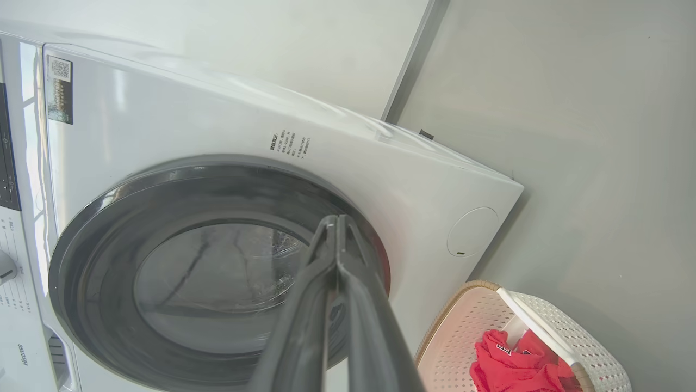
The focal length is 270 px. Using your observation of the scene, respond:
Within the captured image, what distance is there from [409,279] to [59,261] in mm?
539

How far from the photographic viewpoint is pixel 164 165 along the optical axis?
12.96 inches

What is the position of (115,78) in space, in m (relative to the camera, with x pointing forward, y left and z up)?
(0.284, 0.255, 0.152)

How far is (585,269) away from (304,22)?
0.93 metres

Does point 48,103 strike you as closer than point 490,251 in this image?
Yes

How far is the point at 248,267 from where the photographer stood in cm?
49.1

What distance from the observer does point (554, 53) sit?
0.51 m

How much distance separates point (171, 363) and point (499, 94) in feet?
2.93

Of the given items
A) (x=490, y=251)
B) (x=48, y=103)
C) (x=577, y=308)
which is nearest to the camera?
(x=48, y=103)

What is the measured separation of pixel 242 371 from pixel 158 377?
0.15 meters

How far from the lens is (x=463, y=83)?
2.488 feet

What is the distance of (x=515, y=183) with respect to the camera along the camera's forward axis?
498 mm

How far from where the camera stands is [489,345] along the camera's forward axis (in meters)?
0.42

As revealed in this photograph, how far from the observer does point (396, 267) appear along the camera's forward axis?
0.51 meters

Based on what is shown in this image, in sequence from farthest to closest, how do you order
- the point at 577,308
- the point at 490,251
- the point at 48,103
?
the point at 490,251
the point at 577,308
the point at 48,103

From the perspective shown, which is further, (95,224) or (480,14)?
(480,14)

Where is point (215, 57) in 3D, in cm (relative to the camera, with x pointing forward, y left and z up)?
(80.1, 40.0, 48.3)

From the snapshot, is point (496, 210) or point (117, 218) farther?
point (496, 210)

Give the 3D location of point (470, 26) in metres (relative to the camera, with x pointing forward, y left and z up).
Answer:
(0.769, -0.361, 0.558)

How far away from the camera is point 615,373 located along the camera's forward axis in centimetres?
31.0

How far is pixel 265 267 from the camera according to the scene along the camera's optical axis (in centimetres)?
50.0

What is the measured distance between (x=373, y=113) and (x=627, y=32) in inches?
27.96

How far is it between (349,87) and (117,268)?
843 millimetres
